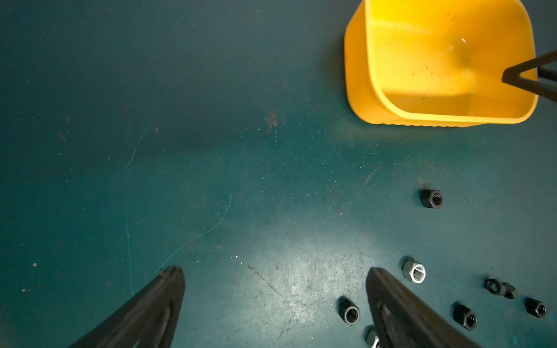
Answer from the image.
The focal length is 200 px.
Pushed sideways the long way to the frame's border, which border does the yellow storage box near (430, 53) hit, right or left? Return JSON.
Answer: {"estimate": "left"}
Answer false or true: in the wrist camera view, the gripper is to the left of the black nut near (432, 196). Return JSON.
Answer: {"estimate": "true"}
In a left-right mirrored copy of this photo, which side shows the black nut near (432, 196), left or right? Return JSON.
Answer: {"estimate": "left"}
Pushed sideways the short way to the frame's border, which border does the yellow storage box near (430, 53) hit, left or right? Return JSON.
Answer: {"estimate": "right"}
